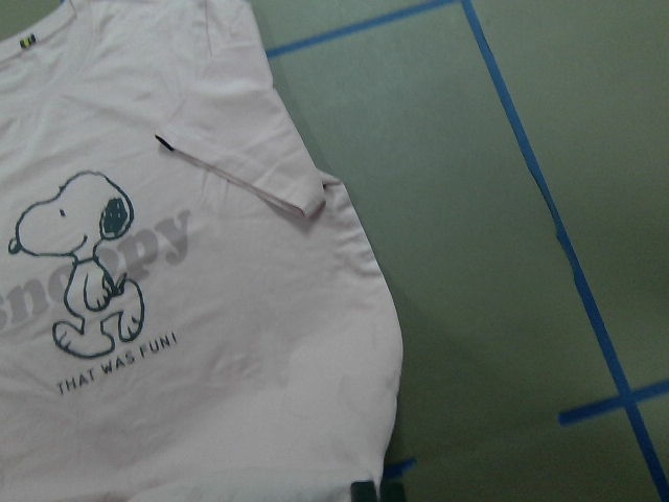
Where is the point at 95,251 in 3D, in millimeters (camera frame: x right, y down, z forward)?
(-222, 2, 448)

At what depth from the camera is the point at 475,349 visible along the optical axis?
1.339 feet

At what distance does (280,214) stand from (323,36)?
19.0 centimetres

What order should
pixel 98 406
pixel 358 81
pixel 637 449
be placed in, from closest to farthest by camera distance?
1. pixel 637 449
2. pixel 98 406
3. pixel 358 81

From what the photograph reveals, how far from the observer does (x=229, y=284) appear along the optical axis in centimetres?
43.4

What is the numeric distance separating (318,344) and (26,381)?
25.9cm

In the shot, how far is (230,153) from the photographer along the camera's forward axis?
1.517 ft

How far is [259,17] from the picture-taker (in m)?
0.49

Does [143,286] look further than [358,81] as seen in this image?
No

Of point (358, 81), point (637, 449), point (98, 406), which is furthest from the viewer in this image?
point (358, 81)

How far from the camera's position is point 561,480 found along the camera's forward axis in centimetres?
38.2

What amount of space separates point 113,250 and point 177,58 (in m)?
0.20

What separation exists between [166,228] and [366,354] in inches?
8.52

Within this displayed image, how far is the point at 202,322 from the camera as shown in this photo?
0.43m

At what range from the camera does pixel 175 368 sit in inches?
16.53

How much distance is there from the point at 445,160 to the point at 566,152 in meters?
0.11

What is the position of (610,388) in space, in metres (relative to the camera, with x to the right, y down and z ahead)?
(0.225, 0.114, 0.395)

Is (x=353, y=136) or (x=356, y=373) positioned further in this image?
(x=353, y=136)

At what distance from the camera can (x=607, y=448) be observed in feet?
1.26

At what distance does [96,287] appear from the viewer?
1.444ft

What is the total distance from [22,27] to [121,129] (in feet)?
0.57

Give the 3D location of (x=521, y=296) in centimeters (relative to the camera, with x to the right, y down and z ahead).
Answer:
(15.9, 4.1, 41.6)

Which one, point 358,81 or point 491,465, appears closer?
point 491,465
